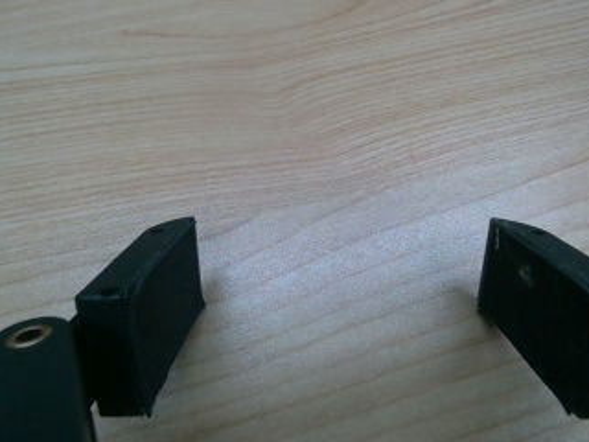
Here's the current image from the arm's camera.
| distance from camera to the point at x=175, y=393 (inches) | 4 |
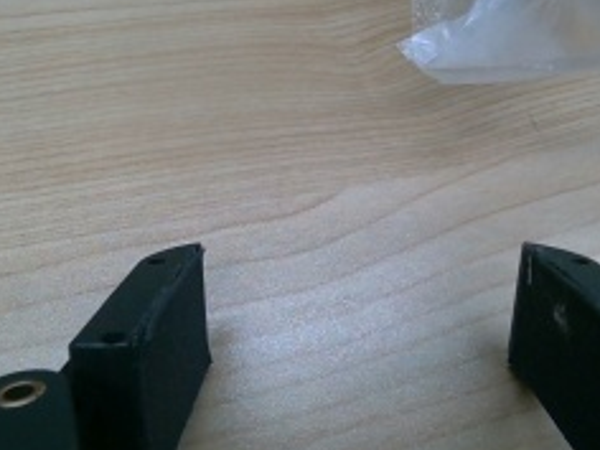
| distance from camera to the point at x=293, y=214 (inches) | 5 |
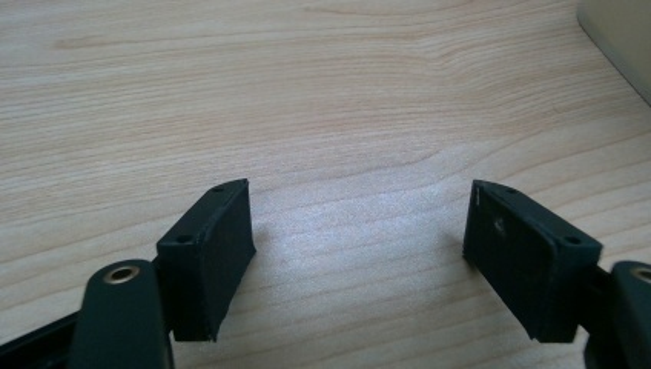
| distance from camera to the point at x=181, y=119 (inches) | 5 |
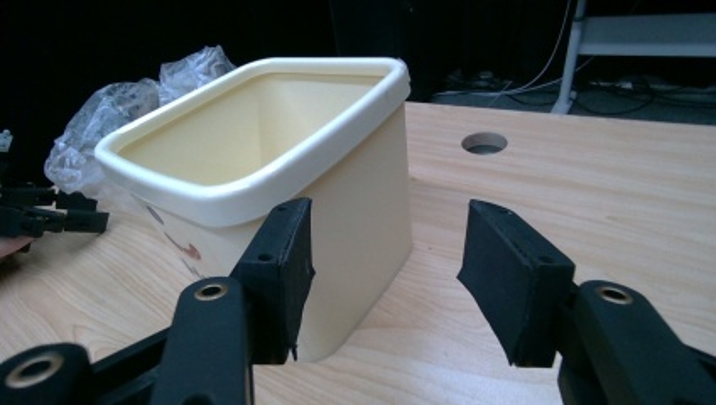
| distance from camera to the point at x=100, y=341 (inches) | 12 |
